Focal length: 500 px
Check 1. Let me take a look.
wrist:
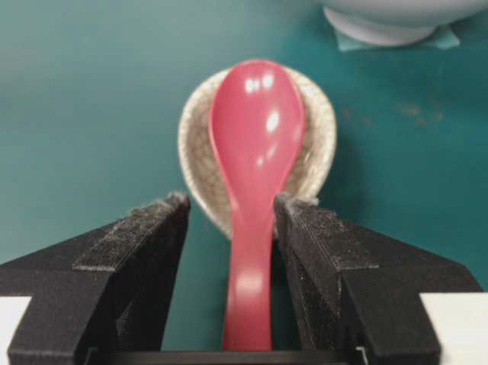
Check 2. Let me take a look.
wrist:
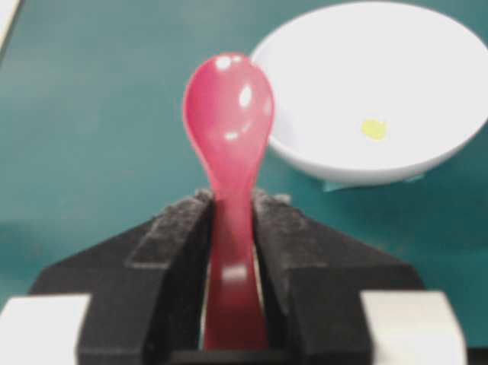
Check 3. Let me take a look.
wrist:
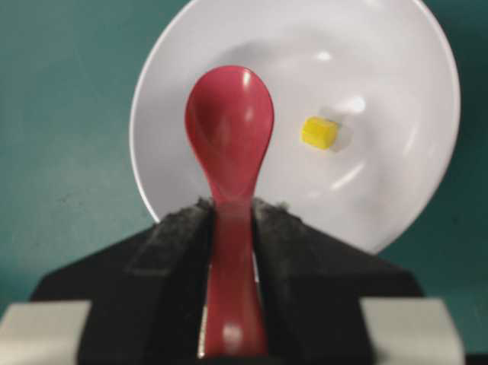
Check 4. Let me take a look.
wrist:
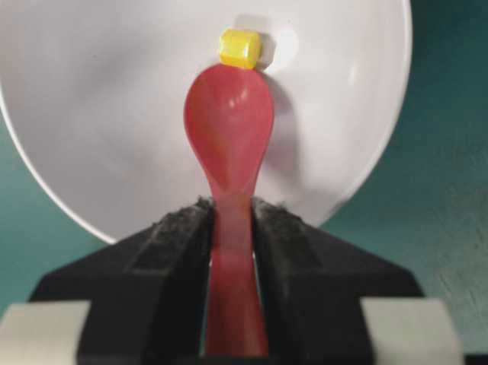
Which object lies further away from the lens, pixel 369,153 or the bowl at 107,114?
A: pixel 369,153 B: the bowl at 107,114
B

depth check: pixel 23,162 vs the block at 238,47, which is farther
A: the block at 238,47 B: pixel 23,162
B

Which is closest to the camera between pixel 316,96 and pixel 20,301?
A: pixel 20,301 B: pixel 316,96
B

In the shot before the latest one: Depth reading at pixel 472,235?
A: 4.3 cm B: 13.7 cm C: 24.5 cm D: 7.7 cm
C

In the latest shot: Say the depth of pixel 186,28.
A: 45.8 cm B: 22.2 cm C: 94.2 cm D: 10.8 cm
B

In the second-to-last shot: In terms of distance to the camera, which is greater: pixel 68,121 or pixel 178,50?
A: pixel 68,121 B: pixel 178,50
A

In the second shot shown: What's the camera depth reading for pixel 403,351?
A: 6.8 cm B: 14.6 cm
A

